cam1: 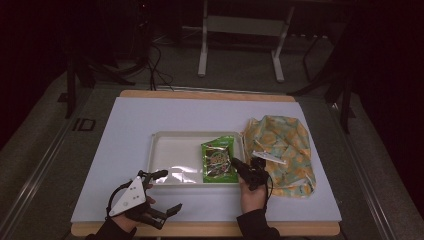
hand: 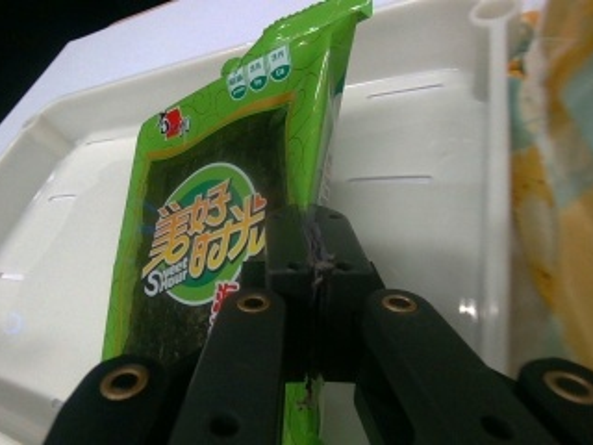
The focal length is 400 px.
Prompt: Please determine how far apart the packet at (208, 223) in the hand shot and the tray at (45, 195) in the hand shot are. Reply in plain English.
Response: The actual distance between the packet at (208, 223) in the hand shot and the tray at (45, 195) in the hand shot is close to 23.0 cm.

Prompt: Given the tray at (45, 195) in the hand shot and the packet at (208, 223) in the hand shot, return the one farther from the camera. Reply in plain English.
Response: Ranking the tray at (45, 195) in the hand shot and the packet at (208, 223) in the hand shot by depth, the farther comes out as the tray.

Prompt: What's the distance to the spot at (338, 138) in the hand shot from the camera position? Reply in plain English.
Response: Measured from the camera, the spot at (338, 138) in the hand shot is 19.9 cm away.

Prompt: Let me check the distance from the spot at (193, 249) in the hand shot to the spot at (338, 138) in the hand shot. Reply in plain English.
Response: The direct distance between the spot at (193, 249) in the hand shot and the spot at (338, 138) in the hand shot works out to 10.2 cm.

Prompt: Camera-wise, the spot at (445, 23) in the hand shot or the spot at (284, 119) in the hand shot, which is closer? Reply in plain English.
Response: For the spot at (445, 23) in the hand shot versus the spot at (284, 119) in the hand shot, closer to the camera is the spot at (284, 119) in the hand shot.

